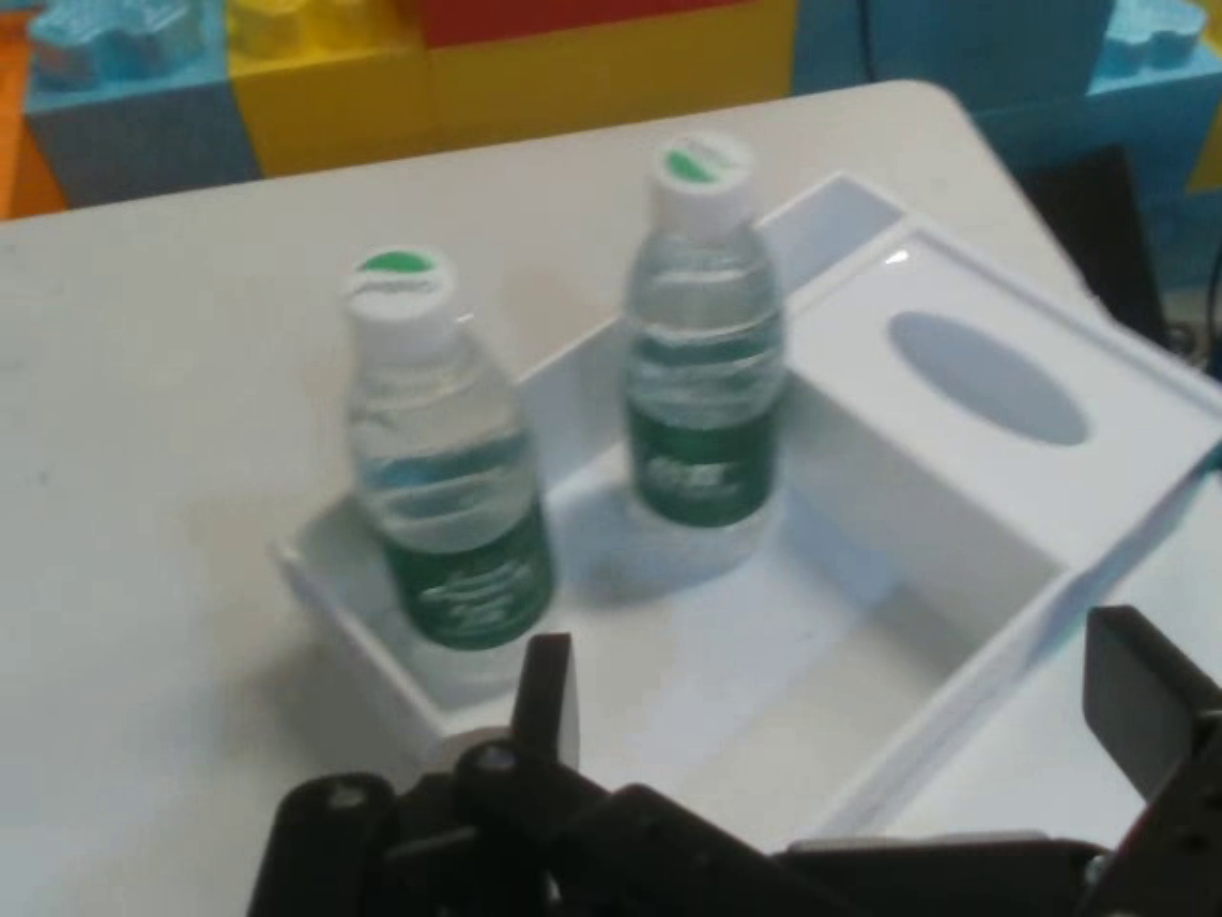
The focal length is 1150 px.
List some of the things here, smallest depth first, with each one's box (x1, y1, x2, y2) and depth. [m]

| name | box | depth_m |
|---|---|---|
| clear plastic water bottle | [346, 248, 554, 680] | 0.352 |
| clear plastic water bottle | [626, 134, 785, 562] | 0.379 |
| white storage box | [277, 176, 1222, 848] | 0.423 |
| blue toy block | [25, 0, 260, 206] | 0.874 |
| yellow toy block | [227, 0, 437, 176] | 0.897 |
| yellow toy block | [430, 0, 796, 147] | 0.961 |
| blue toy block | [794, 0, 1115, 111] | 1.033 |
| blue toy block | [976, 44, 1222, 201] | 1.141 |
| blue toy block | [1142, 189, 1222, 288] | 1.298 |

